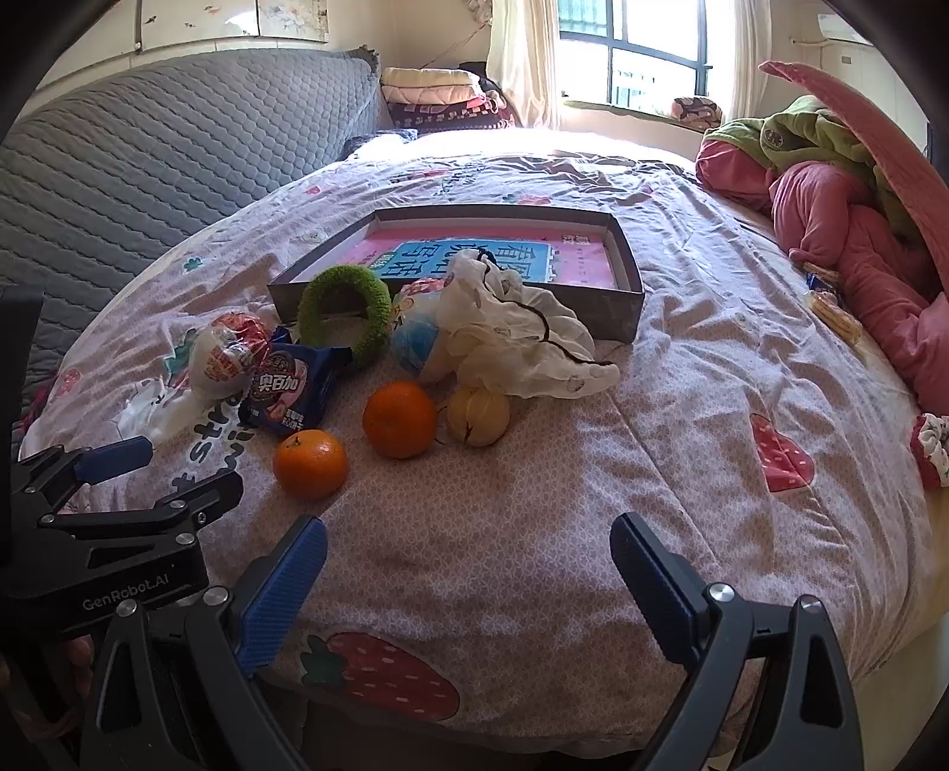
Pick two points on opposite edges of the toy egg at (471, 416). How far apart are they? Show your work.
Physical size ≈ 3.1 cm
Endpoints: (447, 414), (509, 420)
Size in pixels = √((509 - 447)² + (420 - 414)²) = 62 px
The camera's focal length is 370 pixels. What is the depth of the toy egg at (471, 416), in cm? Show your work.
Distance from the camera = focal length × physical size / size in pixels = 370 × 3.1 / 62 = 18.5 cm
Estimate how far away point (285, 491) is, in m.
0.159
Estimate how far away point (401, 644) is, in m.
0.126
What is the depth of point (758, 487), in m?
0.144
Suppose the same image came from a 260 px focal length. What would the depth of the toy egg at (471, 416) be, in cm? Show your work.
Distance from the camera = focal length × physical size / size in pixels = 260 × 3.1 / 62 = 13.0 cm
